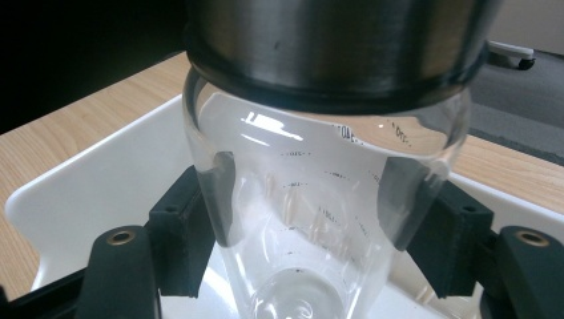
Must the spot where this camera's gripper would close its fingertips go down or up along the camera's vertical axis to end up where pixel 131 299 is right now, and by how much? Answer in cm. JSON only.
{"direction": "down", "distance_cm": 1.7}

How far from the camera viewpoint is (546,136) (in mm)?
1101

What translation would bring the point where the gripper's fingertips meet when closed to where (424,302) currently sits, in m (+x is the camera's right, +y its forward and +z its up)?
(0.074, 0.054, -0.077)

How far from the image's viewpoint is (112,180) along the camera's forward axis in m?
0.15

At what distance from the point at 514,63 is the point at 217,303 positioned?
190.7 centimetres

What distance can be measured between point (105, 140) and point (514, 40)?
1.49 m

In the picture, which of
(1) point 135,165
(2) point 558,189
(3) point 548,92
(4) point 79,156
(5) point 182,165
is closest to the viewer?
(4) point 79,156

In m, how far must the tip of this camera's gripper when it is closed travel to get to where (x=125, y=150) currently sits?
0.10

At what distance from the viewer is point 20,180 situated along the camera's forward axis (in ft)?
0.84

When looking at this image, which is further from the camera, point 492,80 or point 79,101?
point 492,80

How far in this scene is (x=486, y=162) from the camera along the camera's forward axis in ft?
0.82

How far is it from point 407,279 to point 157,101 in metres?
0.31

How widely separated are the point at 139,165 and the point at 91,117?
211mm

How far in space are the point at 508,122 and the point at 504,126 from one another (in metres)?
0.04

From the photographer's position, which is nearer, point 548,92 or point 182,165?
point 182,165

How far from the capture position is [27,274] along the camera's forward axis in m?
0.19

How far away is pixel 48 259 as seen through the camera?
0.456 ft

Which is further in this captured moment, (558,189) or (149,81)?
(149,81)

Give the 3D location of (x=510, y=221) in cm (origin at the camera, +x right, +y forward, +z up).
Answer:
(9.3, 11.6, -2.5)

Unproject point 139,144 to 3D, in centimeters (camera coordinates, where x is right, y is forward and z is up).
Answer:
(-7.9, 16.0, 0.8)

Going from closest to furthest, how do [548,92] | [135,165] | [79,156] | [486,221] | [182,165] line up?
1. [486,221]
2. [79,156]
3. [135,165]
4. [182,165]
5. [548,92]

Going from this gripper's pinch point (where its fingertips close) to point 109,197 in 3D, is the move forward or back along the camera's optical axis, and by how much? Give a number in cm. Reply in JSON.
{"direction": "forward", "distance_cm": 4.4}

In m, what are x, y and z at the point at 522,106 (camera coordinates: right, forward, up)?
(1.037, 1.236, 0.225)

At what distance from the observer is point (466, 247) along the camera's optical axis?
0.07 metres

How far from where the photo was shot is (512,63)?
4.893 feet

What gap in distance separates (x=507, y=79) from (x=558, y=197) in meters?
1.52

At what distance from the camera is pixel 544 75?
55.07 inches
